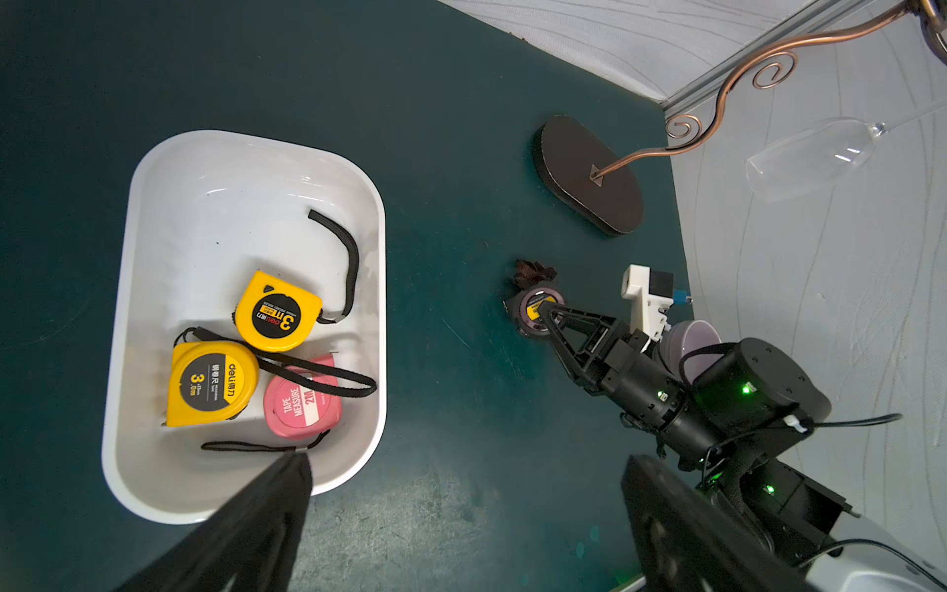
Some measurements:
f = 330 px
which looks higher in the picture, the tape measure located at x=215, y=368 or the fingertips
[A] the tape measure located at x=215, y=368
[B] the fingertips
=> A
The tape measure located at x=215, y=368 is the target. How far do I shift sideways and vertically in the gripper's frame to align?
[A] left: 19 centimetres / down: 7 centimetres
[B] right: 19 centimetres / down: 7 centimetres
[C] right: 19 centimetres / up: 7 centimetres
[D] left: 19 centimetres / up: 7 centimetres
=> A
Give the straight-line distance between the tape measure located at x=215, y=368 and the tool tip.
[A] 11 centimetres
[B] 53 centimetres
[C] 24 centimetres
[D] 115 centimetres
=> C
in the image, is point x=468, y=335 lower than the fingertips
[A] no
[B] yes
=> A
